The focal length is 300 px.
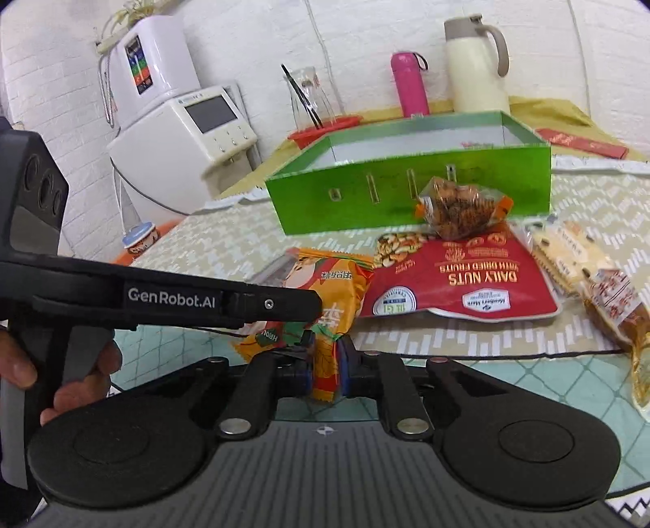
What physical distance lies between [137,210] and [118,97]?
399 millimetres

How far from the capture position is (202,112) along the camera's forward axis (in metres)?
0.68

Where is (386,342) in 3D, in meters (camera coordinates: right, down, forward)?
(0.036, 0.046, 0.173)

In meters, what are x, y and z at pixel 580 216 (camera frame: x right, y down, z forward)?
(0.235, -0.044, 0.204)

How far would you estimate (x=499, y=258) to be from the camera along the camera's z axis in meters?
0.18

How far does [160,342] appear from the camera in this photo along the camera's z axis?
0.775 feet

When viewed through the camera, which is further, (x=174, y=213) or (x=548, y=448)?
(x=174, y=213)

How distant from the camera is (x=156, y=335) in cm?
24.7

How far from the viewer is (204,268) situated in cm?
33.2

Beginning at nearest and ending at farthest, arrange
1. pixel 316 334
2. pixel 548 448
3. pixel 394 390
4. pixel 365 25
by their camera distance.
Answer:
pixel 548 448 < pixel 394 390 < pixel 316 334 < pixel 365 25

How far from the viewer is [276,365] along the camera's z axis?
0.09 metres

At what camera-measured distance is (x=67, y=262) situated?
63 mm

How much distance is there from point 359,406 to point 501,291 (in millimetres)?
110

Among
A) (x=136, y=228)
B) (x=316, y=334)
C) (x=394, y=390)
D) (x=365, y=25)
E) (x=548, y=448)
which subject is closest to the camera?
(x=548, y=448)

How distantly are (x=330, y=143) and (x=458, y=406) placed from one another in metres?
0.46

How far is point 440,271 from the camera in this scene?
19.1 centimetres

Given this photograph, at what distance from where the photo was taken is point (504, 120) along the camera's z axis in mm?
334

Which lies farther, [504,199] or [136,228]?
[136,228]

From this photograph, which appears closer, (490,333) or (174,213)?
(490,333)

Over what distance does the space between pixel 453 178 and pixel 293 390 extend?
8.66 inches

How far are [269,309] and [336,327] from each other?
1.25 inches

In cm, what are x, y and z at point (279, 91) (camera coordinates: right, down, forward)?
(-13.2, -48.4, 74.8)

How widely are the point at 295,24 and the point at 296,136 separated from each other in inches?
13.72
